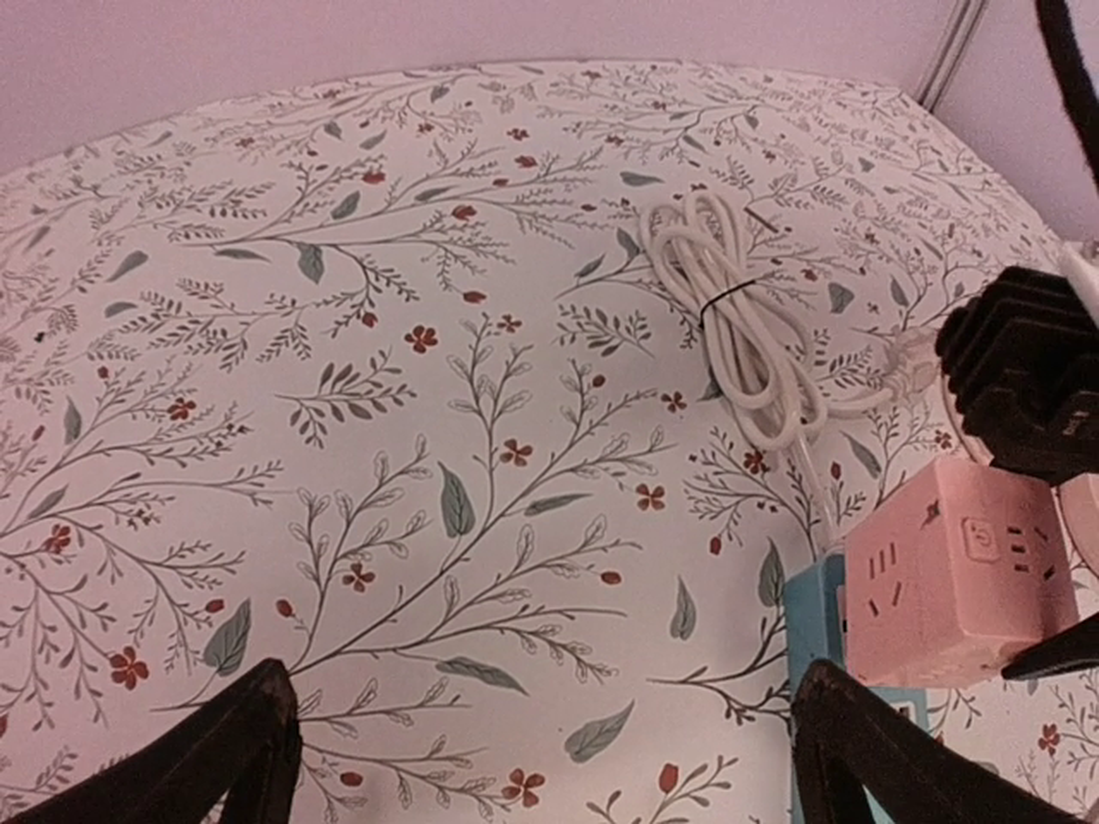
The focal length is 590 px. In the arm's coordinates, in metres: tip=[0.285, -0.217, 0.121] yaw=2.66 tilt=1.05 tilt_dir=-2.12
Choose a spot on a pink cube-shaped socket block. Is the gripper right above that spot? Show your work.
Pink cube-shaped socket block: pixel (959, 582)
Going straight down, the gripper lands at: (507, 734)
Gap right in the picture ≈ 0.114 m
Gap up in the picture ≈ 0.024 m
Picture right, in the arm's axes = (cos(yaw), sin(yaw)) = (cos(2.66), sin(2.66)) = (-0.886, 0.463)
Picture up, in the arm's axes = (-sin(yaw), cos(yaw)) = (-0.463, -0.886)
Move = gap right × picture right + gap up × picture up = 0.114 × (-0.886, 0.463) + 0.024 × (-0.463, -0.886) = (-0.112, 0.032) m
Target = tip + move = (0.285, -0.217) + (-0.112, 0.032) = (0.173, -0.185) m
Length of the move = √((-0.112)² + 0.032²) = 0.116 m
Lined up (within 0.02 m)? 0.116 ≥ 0.02, so no
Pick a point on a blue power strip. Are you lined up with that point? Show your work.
Blue power strip: pixel (814, 622)
Going straight down, the gripper lands at: (507, 734)
Gap right in the picture ≈ 0.118 m
Gap up in the picture ≈ 0.036 m
Picture right, in the arm's axes = (cos(yaw), sin(yaw)) = (cos(2.66), sin(2.66)) = (-0.886, 0.463)
Picture up, in the arm's axes = (-sin(yaw), cos(yaw)) = (-0.463, -0.886)
Move = gap right × picture right + gap up × picture up = 0.118 × (-0.886, 0.463) + 0.036 × (-0.463, -0.886) = (-0.121, 0.023) m
Target = tip + move = (0.285, -0.217) + (-0.121, 0.023) = (0.164, -0.194) m
Length of the move = √((-0.121)² + 0.023²) = 0.123 m
Lined up (within 0.02 m)? 0.123 ≥ 0.02, so no
